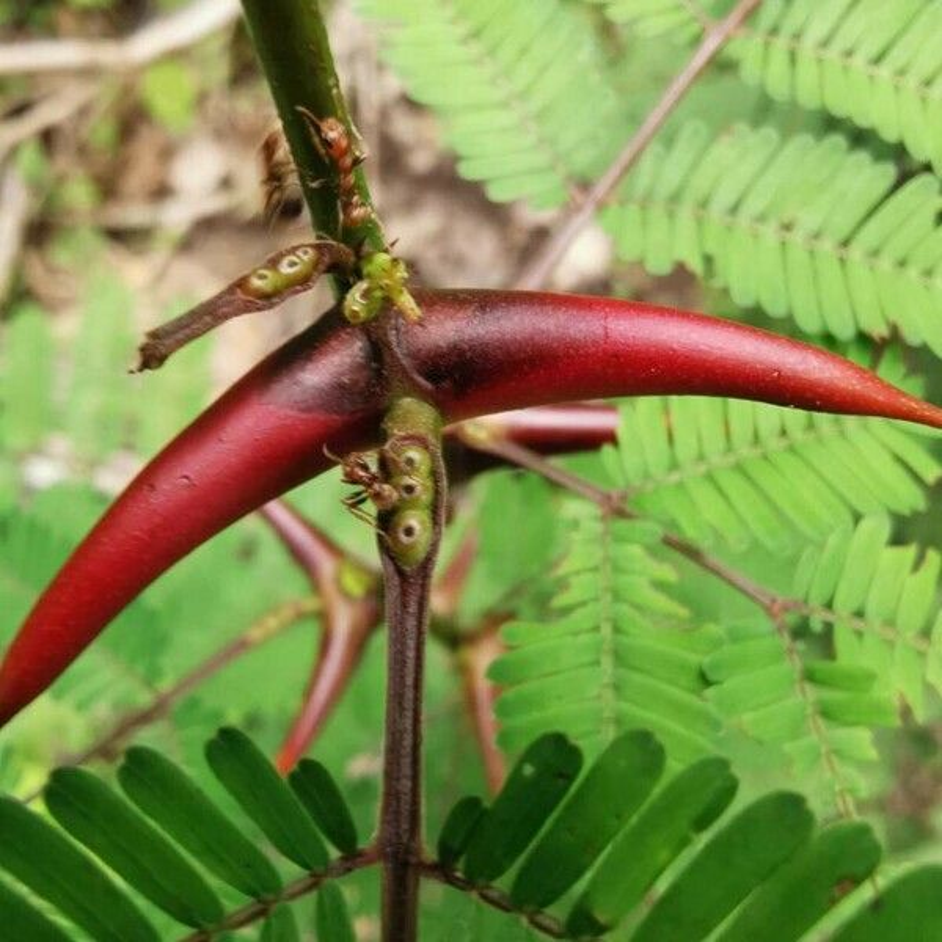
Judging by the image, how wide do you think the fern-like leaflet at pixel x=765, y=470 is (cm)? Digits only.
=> 1.2
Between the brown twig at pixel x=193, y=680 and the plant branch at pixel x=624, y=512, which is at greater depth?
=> brown twig
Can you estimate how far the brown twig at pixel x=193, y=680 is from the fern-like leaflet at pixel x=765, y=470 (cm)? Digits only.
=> 6.6
